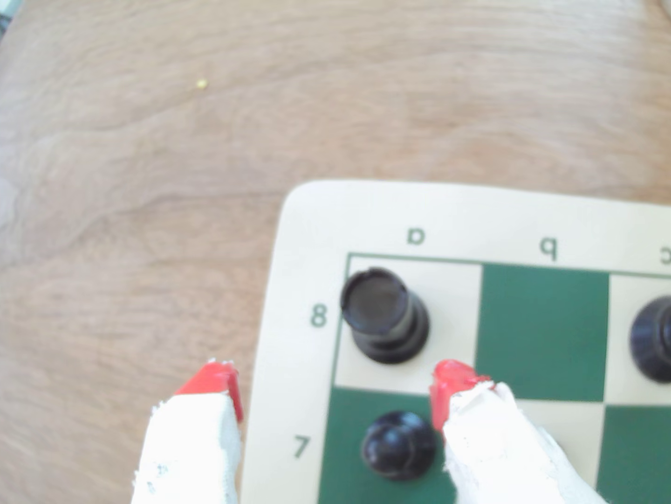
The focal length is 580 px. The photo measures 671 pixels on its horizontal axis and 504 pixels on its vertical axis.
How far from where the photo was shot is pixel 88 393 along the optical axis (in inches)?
6.70

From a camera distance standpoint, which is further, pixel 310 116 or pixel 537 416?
pixel 310 116

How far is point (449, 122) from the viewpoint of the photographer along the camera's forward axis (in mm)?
172

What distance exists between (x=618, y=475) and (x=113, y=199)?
0.607 ft

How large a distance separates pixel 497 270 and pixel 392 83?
0.071 m

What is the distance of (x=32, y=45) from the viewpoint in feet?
0.778

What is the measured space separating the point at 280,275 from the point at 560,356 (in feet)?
0.270

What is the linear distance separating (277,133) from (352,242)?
0.047 m

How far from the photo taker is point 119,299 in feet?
0.583

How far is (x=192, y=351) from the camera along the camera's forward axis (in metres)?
0.167

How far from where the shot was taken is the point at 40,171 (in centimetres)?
20.5

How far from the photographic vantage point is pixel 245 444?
6.08 inches

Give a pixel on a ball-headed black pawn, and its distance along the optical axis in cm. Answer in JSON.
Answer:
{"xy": [398, 444], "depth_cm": 12.6}

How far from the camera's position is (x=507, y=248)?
15.5cm

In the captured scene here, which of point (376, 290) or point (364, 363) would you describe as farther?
point (364, 363)

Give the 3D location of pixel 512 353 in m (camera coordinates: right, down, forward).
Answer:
(0.047, 0.027, 0.146)

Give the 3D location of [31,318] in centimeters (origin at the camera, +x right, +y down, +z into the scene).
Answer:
(-11.5, 2.4, 18.4)

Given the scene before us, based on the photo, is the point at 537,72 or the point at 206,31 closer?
the point at 537,72
